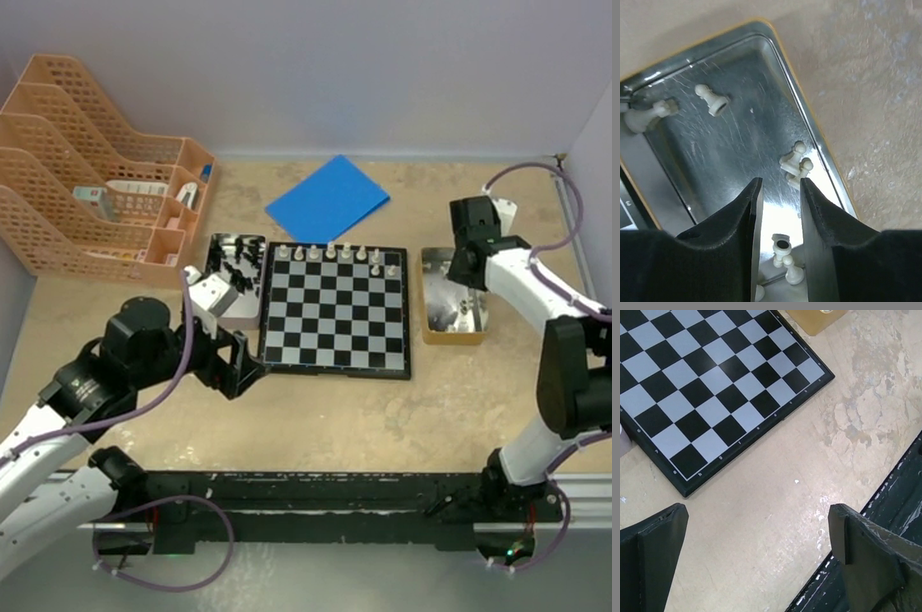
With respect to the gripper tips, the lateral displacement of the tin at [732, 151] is 3.8 centimeters to the left.
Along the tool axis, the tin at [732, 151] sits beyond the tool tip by 5.4 centimeters.
